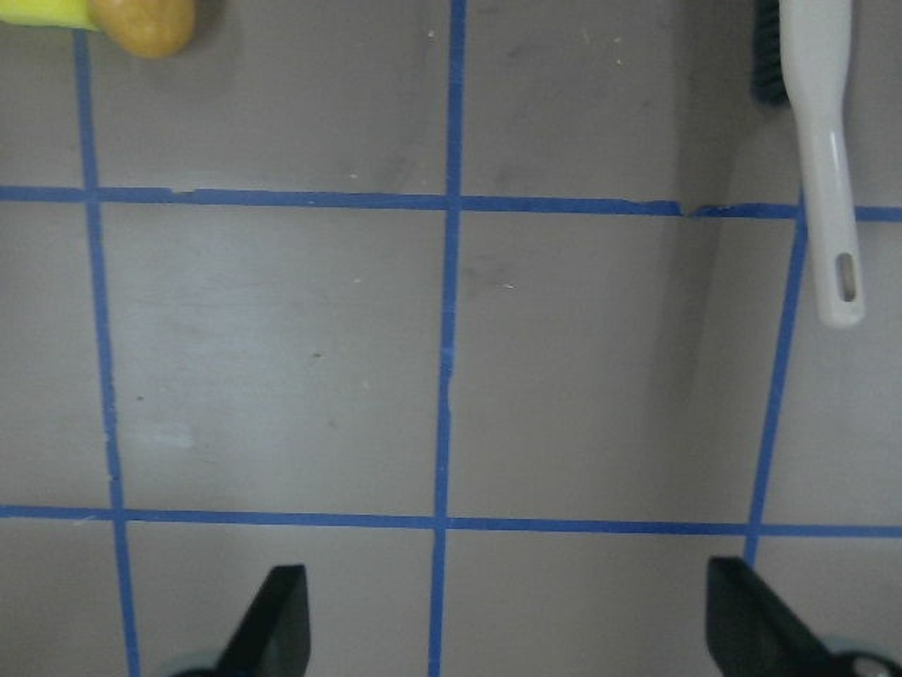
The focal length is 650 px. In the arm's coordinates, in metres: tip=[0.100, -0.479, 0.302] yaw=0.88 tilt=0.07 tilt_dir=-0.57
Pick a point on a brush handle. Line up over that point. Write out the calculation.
Brush handle: at (815, 27)
Spot straight below the gripper: (470, 347)
Offset right in the picture ≈ 0.193 m
Offset up in the picture ≈ 0.190 m
Picture right, in the arm's axes = (cos(yaw), sin(yaw)) = (cos(0.88), sin(0.88)) = (0.637, 0.771)
Picture up, in the arm's axes = (-sin(yaw), cos(yaw)) = (-0.771, 0.637)
Move = offset right × picture right + offset up × picture up = 0.193 × (0.637, 0.771) + 0.190 × (-0.771, 0.637) = (-0.024, 0.270) m
Target = tip + move = (0.100, -0.479) + (-0.024, 0.270) = (0.076, -0.209) m
Length of the move = √((-0.024)² + 0.270²) = 0.271 m
Lined up before moving (within 0.02 m)? 0.271 ≥ 0.02, so no
